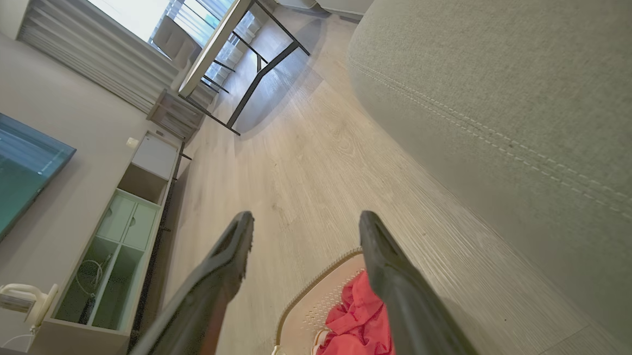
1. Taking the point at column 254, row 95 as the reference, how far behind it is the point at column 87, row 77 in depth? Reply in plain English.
It's 1.30 meters deeper.
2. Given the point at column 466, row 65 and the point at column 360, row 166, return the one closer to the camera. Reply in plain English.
That's the point at column 466, row 65.
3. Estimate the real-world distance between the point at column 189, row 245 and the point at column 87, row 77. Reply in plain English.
3.42 meters
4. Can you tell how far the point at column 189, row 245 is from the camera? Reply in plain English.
Somewhere near 1.66 meters.
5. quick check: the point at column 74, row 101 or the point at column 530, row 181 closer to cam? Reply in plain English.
It looks like the point at column 530, row 181 is nearer.
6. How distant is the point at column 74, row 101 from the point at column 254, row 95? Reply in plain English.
The distance is about 2.61 meters.
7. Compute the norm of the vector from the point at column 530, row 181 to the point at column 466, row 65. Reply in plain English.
Best guess: 0.11 meters.
